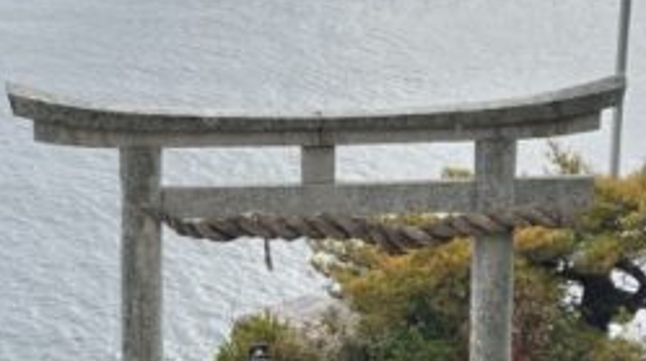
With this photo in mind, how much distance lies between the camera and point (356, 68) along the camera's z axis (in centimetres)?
4860

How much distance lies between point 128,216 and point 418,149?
2725 centimetres

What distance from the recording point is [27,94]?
13.3m

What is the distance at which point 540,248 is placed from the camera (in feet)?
60.2

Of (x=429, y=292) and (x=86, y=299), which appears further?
(x=86, y=299)

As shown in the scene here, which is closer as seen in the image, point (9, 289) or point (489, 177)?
point (489, 177)

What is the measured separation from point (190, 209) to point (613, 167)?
11267mm

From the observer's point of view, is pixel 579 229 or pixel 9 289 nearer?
pixel 579 229

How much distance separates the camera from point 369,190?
45.2ft

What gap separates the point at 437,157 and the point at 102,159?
9.39m

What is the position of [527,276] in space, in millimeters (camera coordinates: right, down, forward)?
(2617, 1225, 18167)

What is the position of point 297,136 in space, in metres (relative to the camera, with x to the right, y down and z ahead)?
(-0.25, -0.42, 13.50)

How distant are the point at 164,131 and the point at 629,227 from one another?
751 centimetres

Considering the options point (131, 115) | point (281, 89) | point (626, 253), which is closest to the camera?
point (131, 115)

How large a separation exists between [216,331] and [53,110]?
638 inches

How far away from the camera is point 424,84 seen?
46.0 m

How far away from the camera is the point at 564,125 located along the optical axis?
13.9 metres

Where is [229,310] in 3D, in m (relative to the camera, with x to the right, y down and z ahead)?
(-1.99, 2.75, 29.97)

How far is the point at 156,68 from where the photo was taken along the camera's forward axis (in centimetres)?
4822

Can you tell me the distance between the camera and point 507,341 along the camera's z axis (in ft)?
47.7

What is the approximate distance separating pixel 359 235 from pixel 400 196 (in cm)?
56

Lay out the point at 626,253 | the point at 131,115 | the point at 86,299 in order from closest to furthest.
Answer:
the point at 131,115
the point at 626,253
the point at 86,299

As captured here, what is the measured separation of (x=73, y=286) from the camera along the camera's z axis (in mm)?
30646
